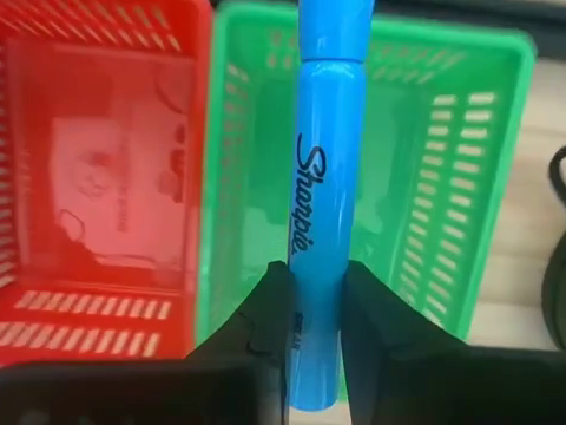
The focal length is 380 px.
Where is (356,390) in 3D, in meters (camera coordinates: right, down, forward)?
(0.014, 0.035, 0.075)

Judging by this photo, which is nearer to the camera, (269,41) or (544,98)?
(269,41)

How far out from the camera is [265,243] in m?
0.20

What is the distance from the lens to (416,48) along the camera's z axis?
0.15 m

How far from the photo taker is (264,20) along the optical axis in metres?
0.13

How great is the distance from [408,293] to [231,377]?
0.582 ft

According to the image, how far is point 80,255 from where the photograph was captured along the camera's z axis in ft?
0.65

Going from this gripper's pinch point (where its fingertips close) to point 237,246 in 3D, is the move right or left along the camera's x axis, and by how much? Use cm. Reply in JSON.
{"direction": "left", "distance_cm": 3.1}

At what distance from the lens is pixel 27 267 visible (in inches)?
7.82

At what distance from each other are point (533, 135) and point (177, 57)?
184mm

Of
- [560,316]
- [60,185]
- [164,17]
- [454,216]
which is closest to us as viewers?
[164,17]

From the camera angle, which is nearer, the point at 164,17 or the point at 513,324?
the point at 164,17

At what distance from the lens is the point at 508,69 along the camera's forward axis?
142 mm

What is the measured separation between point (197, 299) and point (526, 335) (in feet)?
0.65

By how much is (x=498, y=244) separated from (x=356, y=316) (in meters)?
0.17

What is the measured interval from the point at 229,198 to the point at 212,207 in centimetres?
2.7

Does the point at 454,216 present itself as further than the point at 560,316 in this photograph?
No

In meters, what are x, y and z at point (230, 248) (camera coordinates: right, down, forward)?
(-0.026, 0.017, 0.184)

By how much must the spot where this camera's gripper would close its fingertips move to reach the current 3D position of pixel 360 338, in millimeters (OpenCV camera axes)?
(7, 5, -36)

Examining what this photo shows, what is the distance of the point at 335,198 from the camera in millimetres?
93

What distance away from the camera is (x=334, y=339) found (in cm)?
9.2

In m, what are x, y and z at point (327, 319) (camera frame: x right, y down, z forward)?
(0.011, 0.027, 0.097)

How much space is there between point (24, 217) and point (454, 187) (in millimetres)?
211

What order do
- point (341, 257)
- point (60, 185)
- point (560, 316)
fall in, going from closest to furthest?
1. point (341, 257)
2. point (60, 185)
3. point (560, 316)

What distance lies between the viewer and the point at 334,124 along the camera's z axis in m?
0.09

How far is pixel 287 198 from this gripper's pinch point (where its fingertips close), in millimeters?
93

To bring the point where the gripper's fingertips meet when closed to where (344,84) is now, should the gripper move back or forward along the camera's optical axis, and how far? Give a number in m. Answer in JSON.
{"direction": "back", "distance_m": 0.022}
